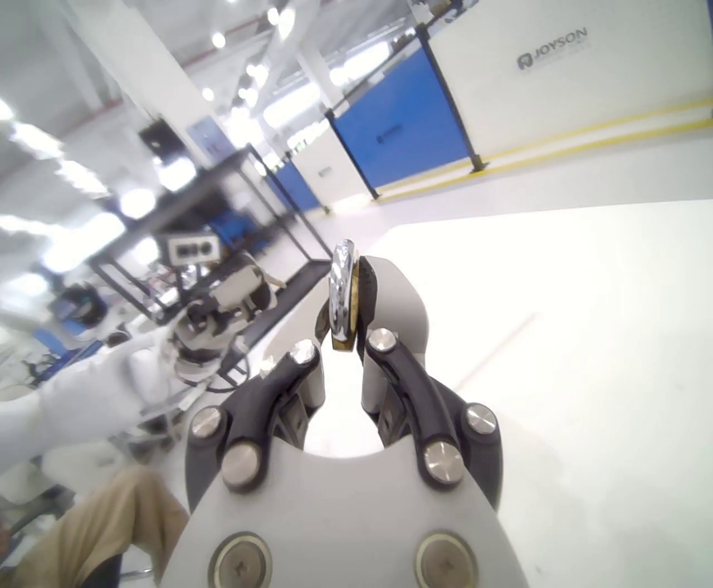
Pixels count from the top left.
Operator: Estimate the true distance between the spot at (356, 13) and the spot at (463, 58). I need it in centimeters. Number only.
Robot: 294.8
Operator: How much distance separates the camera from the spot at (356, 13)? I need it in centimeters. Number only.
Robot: 357.3
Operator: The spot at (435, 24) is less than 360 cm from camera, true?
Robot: Yes
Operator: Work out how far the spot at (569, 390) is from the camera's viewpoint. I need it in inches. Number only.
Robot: 9.3
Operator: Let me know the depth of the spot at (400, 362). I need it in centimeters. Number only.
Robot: 8.2
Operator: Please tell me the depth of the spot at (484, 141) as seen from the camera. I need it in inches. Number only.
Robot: 84.4
